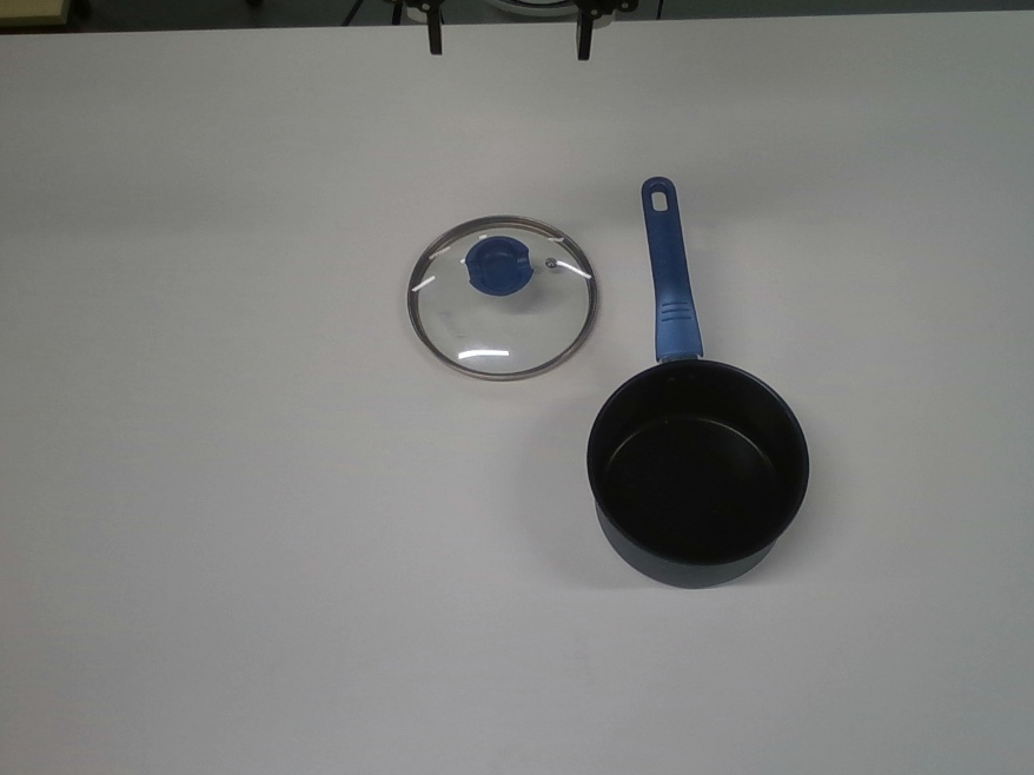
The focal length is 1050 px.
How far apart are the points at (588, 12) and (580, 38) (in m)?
0.023
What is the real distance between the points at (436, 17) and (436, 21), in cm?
0.4
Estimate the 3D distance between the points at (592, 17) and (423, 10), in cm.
10.1
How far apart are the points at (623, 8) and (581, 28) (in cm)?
3.4
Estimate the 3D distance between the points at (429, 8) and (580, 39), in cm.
9.4
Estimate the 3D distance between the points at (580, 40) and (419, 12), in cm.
9.9
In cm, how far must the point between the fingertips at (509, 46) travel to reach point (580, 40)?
4.8
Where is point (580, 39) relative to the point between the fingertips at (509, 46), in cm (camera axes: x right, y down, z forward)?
4.6, 0.1, -1.7
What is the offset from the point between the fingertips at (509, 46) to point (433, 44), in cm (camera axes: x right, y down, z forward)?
-4.4, 0.5, -2.0
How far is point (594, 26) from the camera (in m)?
0.652
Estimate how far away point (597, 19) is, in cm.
64.6
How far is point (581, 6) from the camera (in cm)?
62.8
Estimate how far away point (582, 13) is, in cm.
63.4
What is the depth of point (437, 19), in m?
0.645
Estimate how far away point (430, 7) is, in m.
0.622
